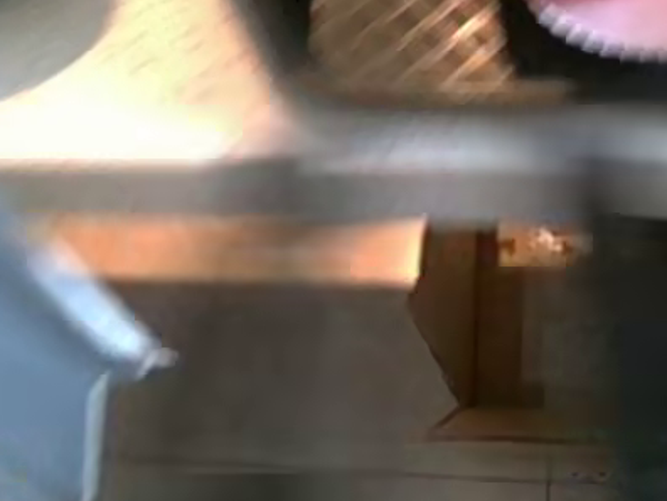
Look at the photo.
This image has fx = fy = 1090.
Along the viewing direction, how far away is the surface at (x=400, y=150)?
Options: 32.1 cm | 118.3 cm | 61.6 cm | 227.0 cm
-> 32.1 cm
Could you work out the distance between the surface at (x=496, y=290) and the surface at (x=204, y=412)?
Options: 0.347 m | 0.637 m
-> 0.347 m
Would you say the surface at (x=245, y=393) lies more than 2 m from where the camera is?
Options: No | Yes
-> No
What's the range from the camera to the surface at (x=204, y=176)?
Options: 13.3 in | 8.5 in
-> 13.3 in
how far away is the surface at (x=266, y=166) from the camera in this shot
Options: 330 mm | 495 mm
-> 330 mm
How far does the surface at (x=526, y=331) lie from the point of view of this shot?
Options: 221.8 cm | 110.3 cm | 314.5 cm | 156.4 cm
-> 110.3 cm
